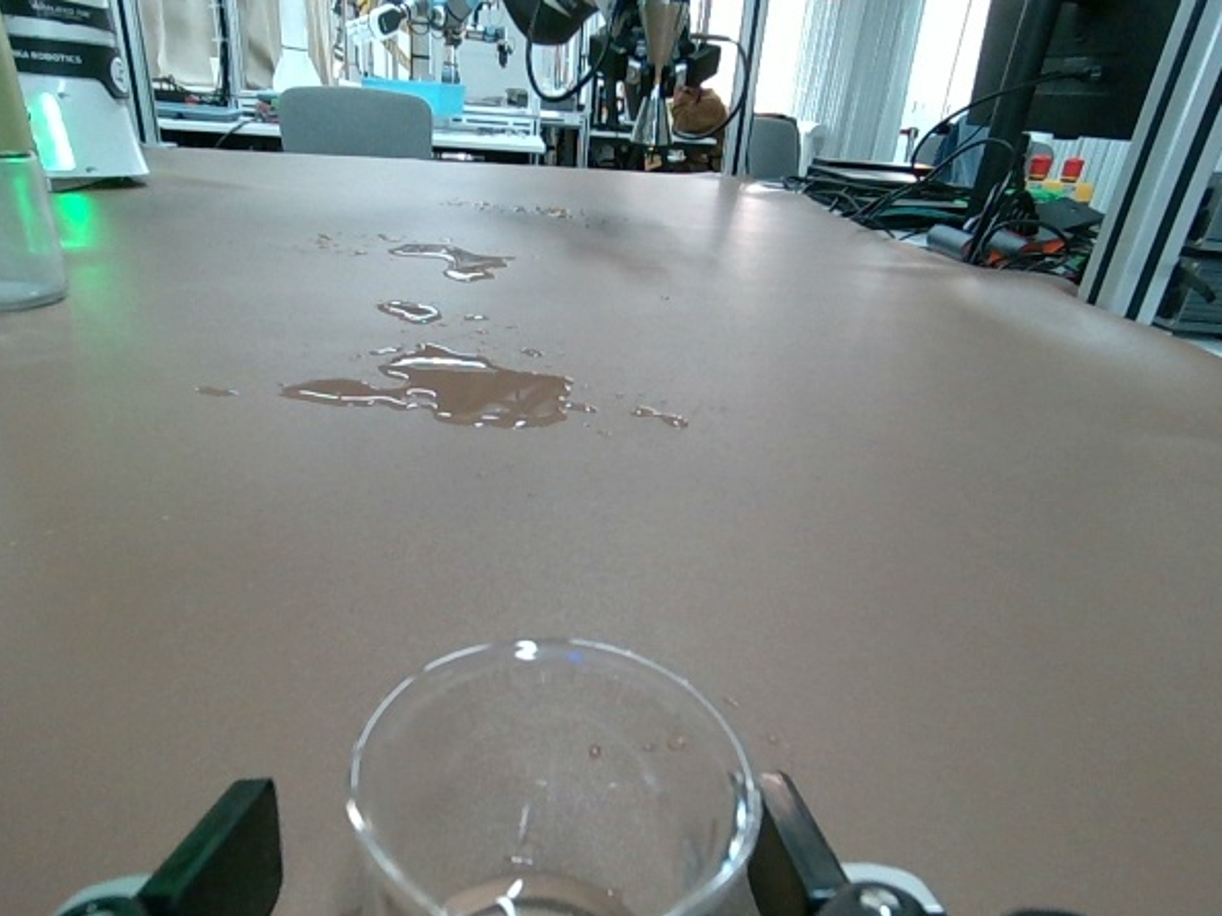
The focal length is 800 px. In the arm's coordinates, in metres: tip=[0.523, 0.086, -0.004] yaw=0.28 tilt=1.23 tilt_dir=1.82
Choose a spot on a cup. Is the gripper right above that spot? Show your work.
Cup: pixel (553, 810)
Going straight down, the gripper lands at: (515, 810)
Gap right in the image ≈ 0.009 m
Gap up in the image ≈ 0.001 m
Image right, in the arm's axes = (cos(yaw), sin(yaw)) = (cos(0.28), sin(0.28)) = (0.961, 0.276)
Image up, in the arm's axes = (-sin(yaw), cos(yaw)) = (-0.276, 0.961)
Move = gap right × image right + gap up × image up = 0.009 × (0.961, 0.276) + 0.001 × (-0.276, 0.961) = (0.008, 0.003) m
Target = tip + move = (0.523, 0.086) + (0.008, 0.003) = (0.531, 0.089) m
Length of the move = √(0.008² + 0.003²) = 0.009 m
Lined up (within 0.02 m)? 0.009 < 0.02, so yes
